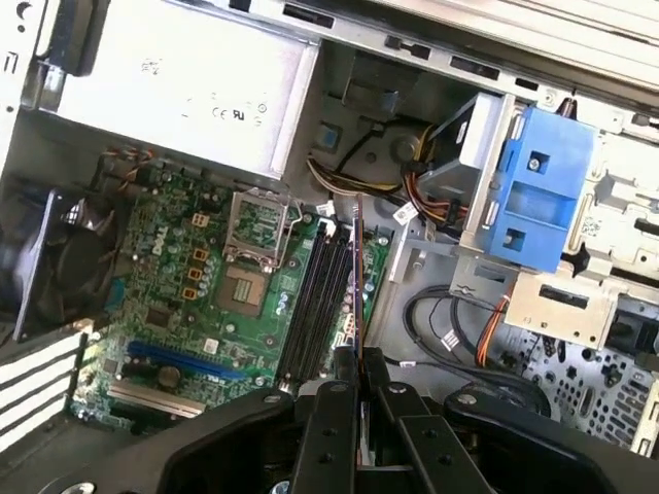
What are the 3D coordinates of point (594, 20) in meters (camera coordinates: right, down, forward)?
(0.136, -0.120, 0.208)

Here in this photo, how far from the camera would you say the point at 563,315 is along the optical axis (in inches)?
9.04

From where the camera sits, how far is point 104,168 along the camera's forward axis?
300 mm

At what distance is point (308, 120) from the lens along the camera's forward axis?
272 millimetres

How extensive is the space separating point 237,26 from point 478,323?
0.318m

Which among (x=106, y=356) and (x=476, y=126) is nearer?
(x=476, y=126)

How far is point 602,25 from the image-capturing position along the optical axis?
208mm

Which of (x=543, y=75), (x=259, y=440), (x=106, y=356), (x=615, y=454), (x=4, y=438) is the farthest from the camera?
(x=106, y=356)

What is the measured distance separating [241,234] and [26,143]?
0.177m

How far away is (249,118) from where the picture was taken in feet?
0.731

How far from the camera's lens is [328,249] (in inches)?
14.34

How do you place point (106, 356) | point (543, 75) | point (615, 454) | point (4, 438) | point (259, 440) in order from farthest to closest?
point (106, 356)
point (4, 438)
point (543, 75)
point (259, 440)
point (615, 454)

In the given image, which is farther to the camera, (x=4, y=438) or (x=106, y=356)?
(x=106, y=356)

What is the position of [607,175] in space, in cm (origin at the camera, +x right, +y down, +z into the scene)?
(15.6, -4.3, 22.6)

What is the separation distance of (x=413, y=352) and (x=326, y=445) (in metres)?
0.320

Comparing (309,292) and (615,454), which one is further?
(309,292)

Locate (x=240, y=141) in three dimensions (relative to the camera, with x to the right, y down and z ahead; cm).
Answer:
(-4.9, -6.1, 22.3)

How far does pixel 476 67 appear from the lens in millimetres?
214

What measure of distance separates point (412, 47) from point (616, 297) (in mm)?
181

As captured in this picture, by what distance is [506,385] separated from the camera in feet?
1.146

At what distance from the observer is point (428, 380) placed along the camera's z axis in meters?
0.391

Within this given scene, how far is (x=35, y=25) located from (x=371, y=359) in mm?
232

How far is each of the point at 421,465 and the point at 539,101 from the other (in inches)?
8.16
